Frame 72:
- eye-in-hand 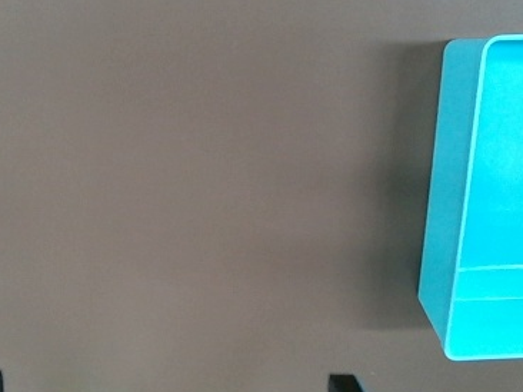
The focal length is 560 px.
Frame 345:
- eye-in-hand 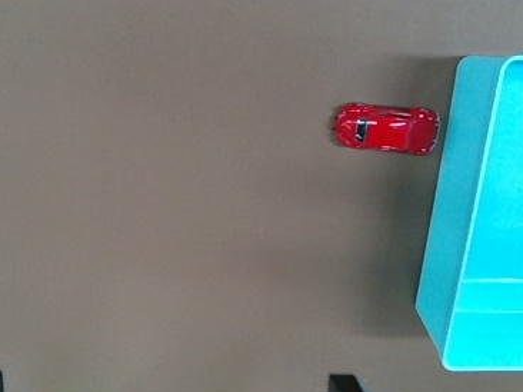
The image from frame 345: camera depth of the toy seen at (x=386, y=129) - 23 in.
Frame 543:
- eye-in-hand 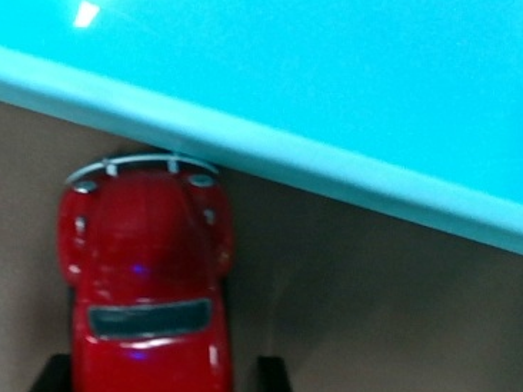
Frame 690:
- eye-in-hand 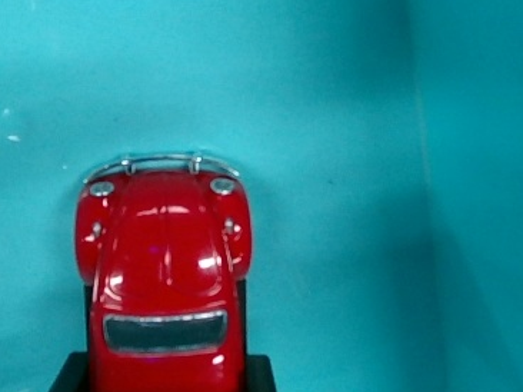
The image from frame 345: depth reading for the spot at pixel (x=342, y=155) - 24 in.
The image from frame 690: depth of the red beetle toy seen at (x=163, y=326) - 5 in.
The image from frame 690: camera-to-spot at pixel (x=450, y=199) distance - 6 in.
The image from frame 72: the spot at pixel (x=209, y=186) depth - 24 in.
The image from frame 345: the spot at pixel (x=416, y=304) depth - 27 in.
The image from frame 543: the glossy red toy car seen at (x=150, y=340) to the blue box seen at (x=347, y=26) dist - 5 in.
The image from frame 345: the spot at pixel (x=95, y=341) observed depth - 26 in.
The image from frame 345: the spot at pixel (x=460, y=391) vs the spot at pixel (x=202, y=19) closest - The spot at pixel (x=202, y=19).
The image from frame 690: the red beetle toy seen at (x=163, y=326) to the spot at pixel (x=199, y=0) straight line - 3 in.
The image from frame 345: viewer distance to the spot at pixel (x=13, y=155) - 22 in.
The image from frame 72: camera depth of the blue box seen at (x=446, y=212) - 23 in.
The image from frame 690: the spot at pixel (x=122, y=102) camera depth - 6 in.
